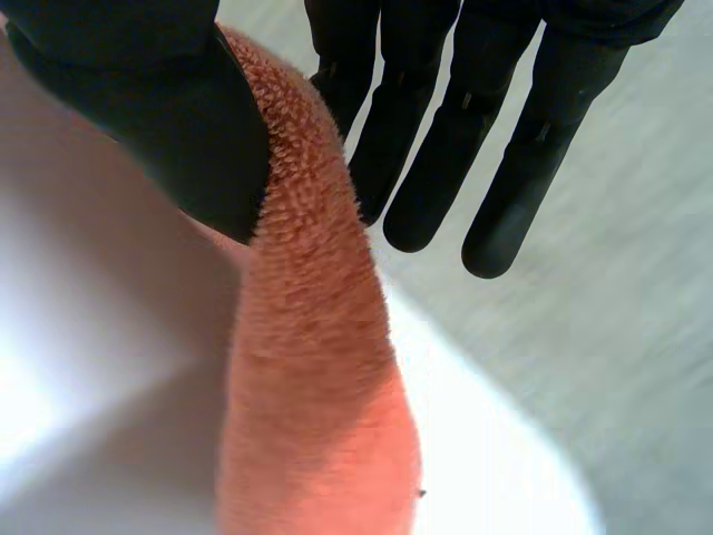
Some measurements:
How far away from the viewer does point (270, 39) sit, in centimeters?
63.0 cm.
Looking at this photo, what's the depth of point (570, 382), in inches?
22.3 in.
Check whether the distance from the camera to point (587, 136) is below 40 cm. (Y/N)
N.
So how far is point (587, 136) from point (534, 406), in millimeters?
351 mm.
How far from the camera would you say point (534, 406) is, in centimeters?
58.4 cm.
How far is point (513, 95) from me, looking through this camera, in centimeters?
54.2 cm.
